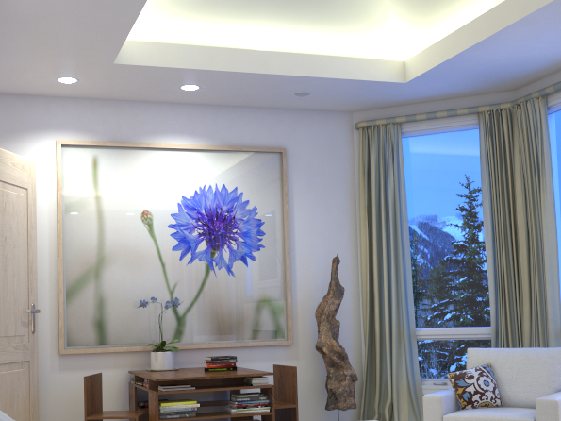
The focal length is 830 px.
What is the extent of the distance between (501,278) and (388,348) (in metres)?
0.95

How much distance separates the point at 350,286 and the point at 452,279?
0.76m

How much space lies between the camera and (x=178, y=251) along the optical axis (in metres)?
5.91

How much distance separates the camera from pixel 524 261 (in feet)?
19.1

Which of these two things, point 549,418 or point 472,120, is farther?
point 472,120

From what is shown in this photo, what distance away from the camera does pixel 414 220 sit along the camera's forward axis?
6350 mm

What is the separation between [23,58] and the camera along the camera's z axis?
4.92 meters

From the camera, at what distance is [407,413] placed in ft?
19.9

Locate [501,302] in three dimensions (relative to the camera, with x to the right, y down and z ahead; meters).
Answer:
(1.55, 0.65, 5.91)

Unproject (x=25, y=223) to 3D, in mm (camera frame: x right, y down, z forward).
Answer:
(-1638, 82, 5319)

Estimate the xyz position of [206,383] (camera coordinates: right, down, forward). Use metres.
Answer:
(-0.47, 1.08, 5.16)

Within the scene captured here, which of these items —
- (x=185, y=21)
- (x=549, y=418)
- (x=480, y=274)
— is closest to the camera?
(x=549, y=418)

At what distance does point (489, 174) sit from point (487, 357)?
57.0 inches

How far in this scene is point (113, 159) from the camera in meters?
5.83

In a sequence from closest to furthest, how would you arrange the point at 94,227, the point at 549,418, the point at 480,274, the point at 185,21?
the point at 549,418, the point at 185,21, the point at 94,227, the point at 480,274

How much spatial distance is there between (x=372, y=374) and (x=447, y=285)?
0.86 m

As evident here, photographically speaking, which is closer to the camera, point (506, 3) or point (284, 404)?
point (506, 3)

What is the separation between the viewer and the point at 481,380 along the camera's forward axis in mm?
5078

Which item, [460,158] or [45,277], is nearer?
[45,277]

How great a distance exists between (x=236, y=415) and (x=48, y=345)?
4.73 feet

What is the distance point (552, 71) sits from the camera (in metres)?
5.64

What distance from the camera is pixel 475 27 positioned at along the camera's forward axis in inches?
197

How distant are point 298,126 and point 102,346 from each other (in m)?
2.20
